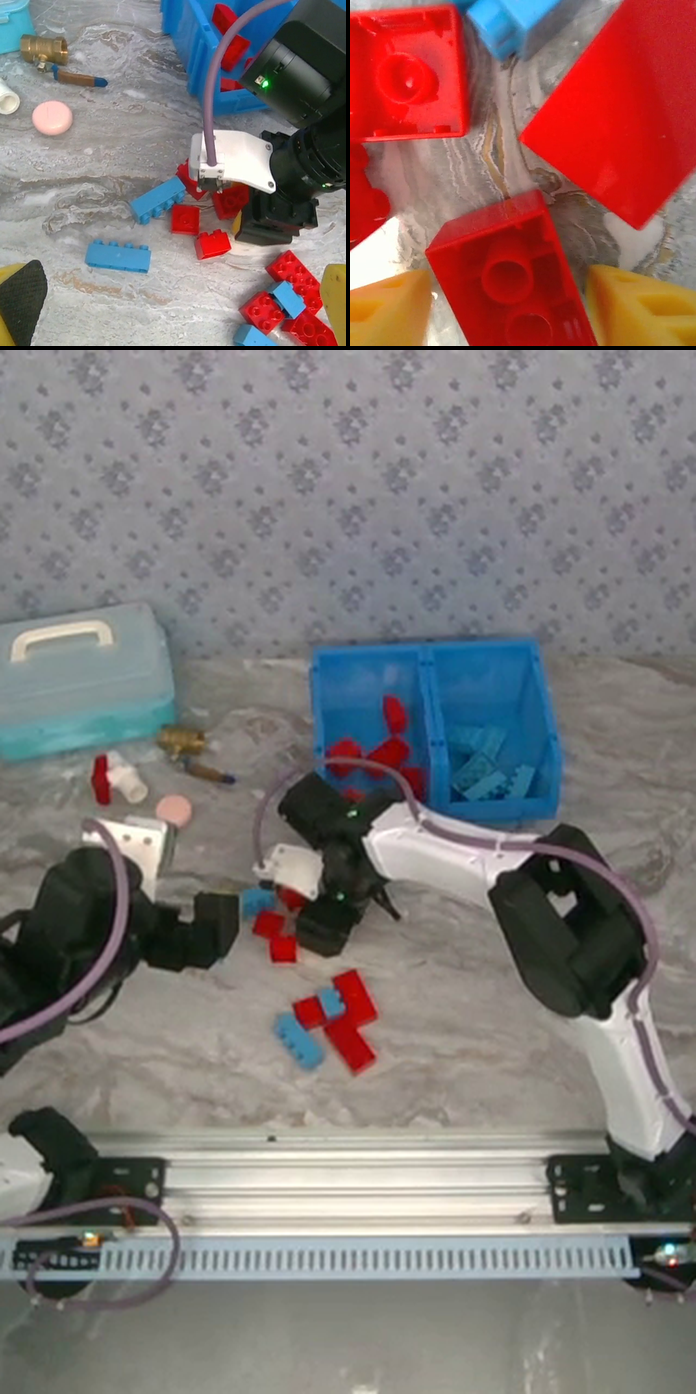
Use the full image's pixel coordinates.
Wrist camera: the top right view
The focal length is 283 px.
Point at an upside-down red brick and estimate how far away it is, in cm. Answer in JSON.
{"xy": [511, 274], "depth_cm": 7.6}
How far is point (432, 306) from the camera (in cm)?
9.8
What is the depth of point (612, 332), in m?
0.077
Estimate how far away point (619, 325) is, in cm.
7.2
